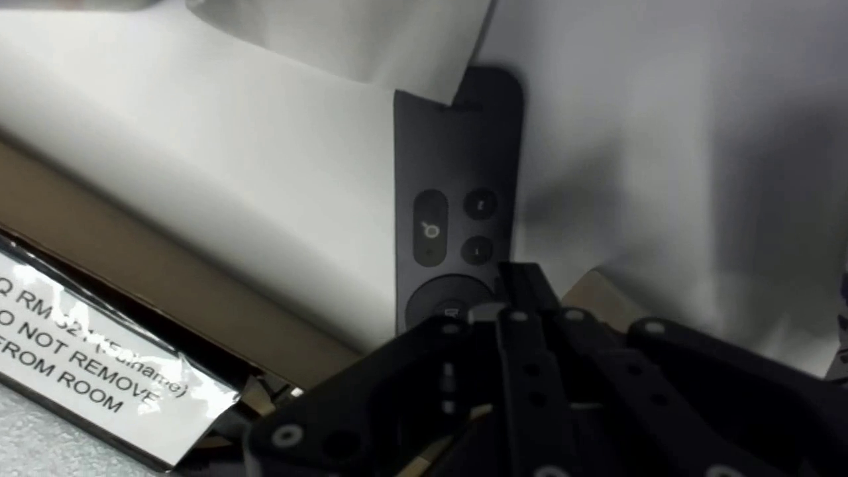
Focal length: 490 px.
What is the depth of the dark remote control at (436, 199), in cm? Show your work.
Physical size ≈ 4.5 cm
Edge pixels: (395, 200), (513, 199)
Apparent size = √((513 - 395)² + (200 - 199)²) = 118 px
Distance from the camera = focal length × physical size / apparent size = 490 × 4.5 / 118 = 18.7 cm
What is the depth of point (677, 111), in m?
0.183
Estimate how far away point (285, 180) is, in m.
0.179
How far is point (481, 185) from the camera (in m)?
0.182
